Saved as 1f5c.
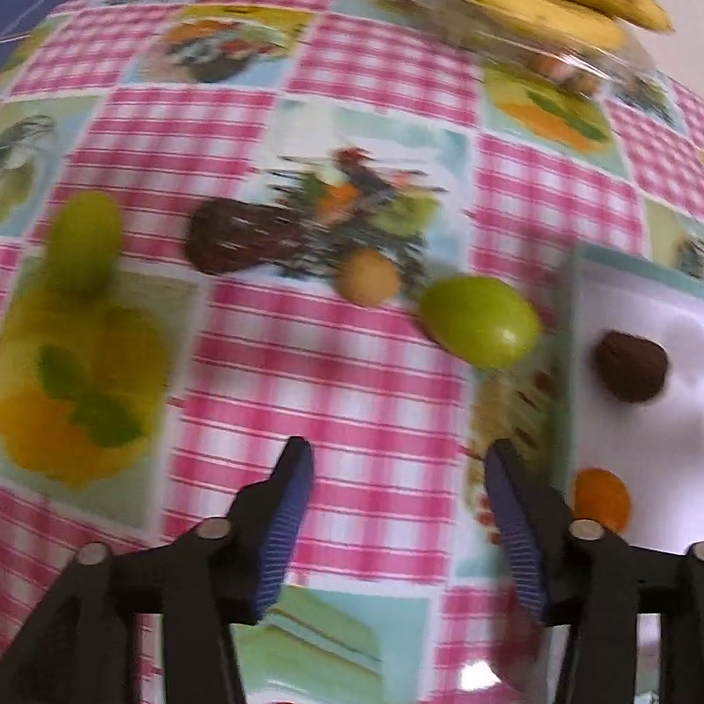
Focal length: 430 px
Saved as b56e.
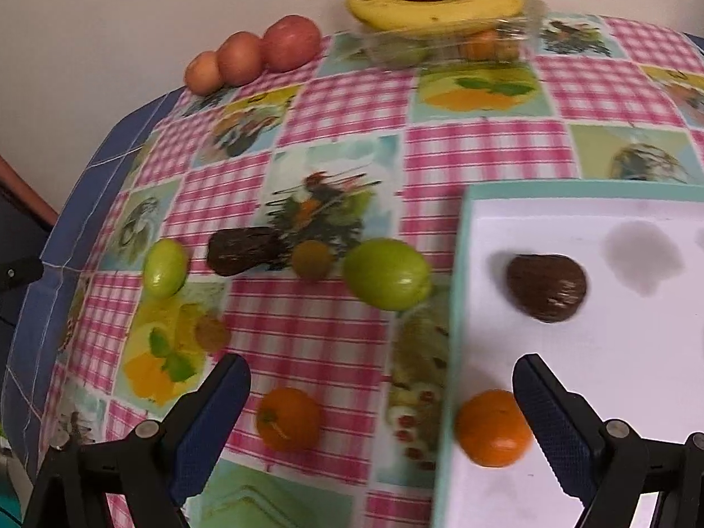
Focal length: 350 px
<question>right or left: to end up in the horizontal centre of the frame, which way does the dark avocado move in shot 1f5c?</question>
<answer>right</answer>
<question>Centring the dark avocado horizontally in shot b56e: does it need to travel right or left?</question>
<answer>right</answer>
